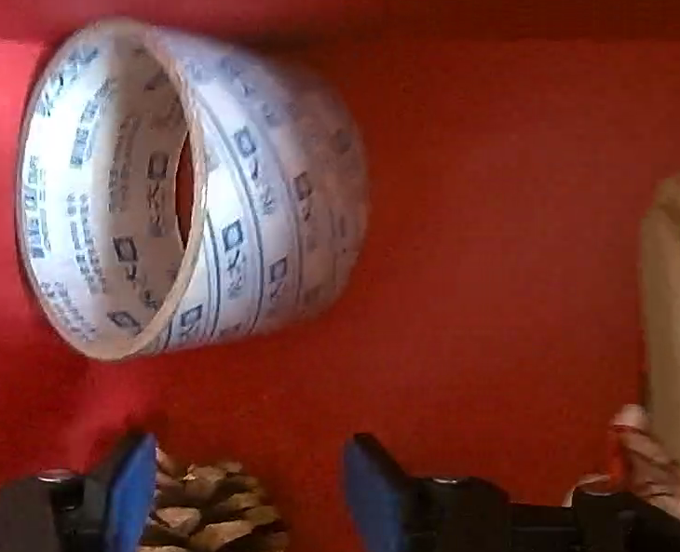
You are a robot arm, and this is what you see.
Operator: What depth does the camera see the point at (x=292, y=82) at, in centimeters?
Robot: The camera is 17.6 centimeters from the point at (x=292, y=82).
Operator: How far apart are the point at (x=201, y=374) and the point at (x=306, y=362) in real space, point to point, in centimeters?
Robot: Close to 4.8 centimeters.
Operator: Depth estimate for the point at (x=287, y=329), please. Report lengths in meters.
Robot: It's 0.212 meters away.
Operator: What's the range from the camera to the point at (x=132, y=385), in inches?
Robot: It's about 9.8 inches away.
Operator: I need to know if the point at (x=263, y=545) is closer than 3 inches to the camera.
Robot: no
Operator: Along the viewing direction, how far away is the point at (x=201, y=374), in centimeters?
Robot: Approximately 23.6 centimeters.
